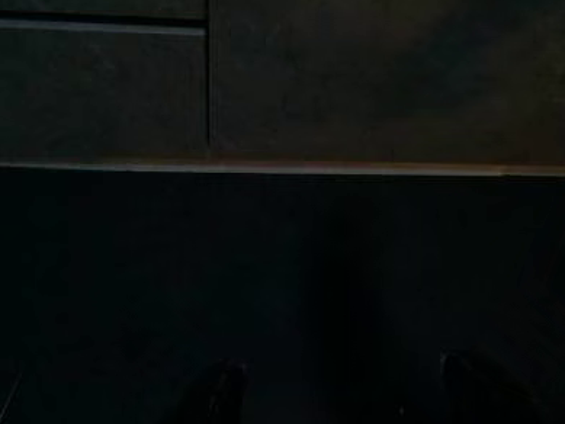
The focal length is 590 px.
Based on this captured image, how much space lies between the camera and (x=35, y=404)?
642 mm

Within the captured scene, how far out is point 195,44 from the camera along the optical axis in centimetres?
39.9

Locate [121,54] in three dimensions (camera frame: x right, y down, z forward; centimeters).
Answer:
(-10.8, -10.6, 40.8)

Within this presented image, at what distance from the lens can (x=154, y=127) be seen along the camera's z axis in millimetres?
534

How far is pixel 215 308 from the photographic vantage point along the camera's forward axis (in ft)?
2.245

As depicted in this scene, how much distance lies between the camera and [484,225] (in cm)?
73.7

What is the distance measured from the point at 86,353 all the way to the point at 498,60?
52.2 cm

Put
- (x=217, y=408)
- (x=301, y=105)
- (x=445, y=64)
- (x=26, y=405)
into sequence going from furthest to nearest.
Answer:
1. (x=26, y=405)
2. (x=301, y=105)
3. (x=445, y=64)
4. (x=217, y=408)

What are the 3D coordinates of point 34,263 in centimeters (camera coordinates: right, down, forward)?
(-28.6, 6.0, 68.2)

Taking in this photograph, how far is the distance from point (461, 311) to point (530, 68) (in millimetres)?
352

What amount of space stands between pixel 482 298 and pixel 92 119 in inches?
19.42

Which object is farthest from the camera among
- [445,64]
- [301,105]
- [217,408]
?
[301,105]

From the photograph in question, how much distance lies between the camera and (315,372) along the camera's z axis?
671 millimetres

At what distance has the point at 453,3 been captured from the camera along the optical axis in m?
0.359

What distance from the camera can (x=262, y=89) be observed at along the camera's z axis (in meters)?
0.464

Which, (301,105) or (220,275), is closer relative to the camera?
(301,105)

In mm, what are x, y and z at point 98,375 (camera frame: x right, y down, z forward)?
(-208, 185, 656)

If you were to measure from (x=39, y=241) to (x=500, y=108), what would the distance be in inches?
20.50

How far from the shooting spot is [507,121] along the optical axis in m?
0.533

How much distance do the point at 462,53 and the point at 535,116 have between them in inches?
6.06

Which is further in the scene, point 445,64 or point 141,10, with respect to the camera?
point 445,64

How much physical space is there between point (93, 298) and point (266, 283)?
0.200 metres

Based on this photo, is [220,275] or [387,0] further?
[220,275]
